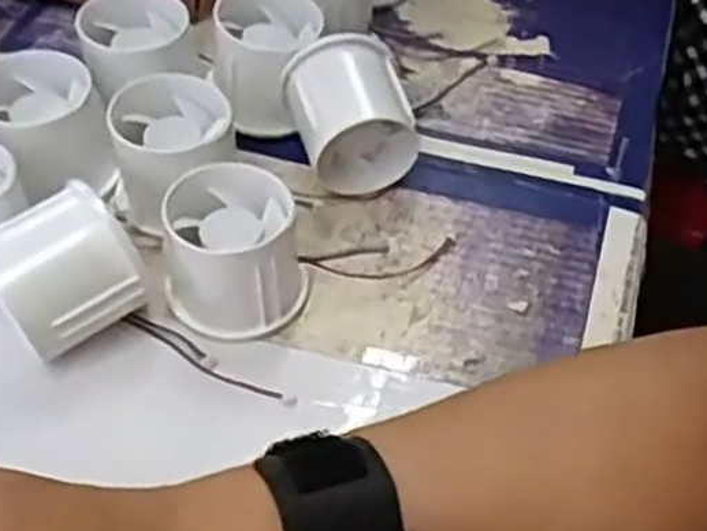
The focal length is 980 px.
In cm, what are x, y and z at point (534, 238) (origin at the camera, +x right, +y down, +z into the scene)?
(8.5, -1.2, 45.1)

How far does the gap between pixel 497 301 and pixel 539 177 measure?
0.278 feet

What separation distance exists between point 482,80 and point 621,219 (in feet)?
0.38

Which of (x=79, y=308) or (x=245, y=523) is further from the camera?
(x=79, y=308)

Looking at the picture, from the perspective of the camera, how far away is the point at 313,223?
454 mm

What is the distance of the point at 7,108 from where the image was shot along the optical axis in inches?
17.76

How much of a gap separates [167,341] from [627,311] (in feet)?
0.65

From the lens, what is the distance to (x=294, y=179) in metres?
0.48

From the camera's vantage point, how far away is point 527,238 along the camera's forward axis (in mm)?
451

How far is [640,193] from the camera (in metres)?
0.47

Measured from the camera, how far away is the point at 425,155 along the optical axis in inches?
19.12

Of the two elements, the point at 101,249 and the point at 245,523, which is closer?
the point at 245,523

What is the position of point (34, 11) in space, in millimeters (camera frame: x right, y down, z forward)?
(-168, -134, 557)

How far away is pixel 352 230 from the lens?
45.5 centimetres

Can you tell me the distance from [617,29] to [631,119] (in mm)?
75

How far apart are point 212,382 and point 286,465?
11.6cm

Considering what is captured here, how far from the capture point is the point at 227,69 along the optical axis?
462mm

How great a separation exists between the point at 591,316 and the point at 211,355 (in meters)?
0.16

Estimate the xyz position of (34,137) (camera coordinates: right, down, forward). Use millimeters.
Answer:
(-132, -52, 432)

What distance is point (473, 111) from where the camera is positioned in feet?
1.69
